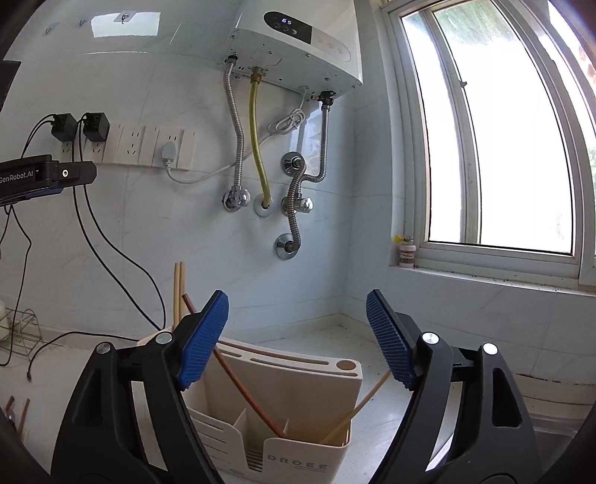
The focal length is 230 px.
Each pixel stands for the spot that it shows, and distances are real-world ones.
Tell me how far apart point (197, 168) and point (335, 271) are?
1.517 feet

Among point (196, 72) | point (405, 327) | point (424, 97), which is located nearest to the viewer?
point (405, 327)

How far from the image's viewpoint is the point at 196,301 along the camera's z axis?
0.46 m

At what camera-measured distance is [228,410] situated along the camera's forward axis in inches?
7.27

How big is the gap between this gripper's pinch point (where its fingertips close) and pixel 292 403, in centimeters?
12.8

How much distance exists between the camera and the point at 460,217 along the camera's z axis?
1.584 feet

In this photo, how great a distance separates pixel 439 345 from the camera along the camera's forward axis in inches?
2.53

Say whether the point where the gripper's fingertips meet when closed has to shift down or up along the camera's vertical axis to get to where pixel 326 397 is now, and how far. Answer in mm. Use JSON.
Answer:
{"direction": "down", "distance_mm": 110}

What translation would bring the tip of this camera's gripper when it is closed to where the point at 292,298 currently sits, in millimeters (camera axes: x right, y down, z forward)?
(-12, 130, 457)

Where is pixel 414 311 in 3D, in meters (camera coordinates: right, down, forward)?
(0.285, 0.184, 0.478)

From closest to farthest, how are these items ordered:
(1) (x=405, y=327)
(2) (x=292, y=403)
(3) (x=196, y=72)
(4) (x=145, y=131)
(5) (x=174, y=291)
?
1. (1) (x=405, y=327)
2. (2) (x=292, y=403)
3. (5) (x=174, y=291)
4. (4) (x=145, y=131)
5. (3) (x=196, y=72)

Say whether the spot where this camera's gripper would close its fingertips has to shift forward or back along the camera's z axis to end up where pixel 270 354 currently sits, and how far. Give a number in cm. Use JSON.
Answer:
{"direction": "forward", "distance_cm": 7.2}

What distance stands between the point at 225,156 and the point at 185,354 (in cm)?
47.3

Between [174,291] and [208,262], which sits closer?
[174,291]

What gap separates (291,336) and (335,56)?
2.359ft

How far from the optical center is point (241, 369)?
183 millimetres

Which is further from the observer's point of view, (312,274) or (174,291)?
(312,274)

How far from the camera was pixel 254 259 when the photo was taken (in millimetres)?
525

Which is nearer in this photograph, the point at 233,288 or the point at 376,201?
the point at 233,288

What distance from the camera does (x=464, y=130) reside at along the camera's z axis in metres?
0.46

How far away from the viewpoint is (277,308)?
1.855 feet

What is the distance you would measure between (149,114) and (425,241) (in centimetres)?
73.6

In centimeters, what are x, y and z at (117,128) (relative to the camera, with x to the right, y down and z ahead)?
(-36.8, -22.0, 32.6)

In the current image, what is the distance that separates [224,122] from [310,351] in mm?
573

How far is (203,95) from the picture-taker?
0.42 metres

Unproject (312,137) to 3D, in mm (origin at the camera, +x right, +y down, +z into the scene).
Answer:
(45, -266, 586)

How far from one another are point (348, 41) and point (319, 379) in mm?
700
